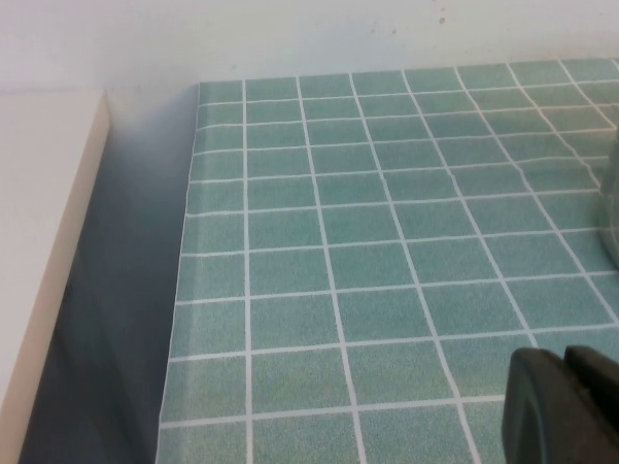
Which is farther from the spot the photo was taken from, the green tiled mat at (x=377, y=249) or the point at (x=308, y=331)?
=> The green tiled mat at (x=377, y=249)
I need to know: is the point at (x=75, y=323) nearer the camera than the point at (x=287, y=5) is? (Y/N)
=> N
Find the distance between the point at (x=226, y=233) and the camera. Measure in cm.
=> Approx. 40.8 centimetres
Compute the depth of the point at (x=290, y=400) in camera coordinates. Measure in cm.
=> Approx. 30.5 centimetres
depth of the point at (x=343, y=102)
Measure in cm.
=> Approx. 55.2 centimetres
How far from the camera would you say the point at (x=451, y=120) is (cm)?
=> Approx. 52.4 centimetres
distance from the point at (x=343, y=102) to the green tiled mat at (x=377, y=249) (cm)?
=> Approx. 20.2 centimetres
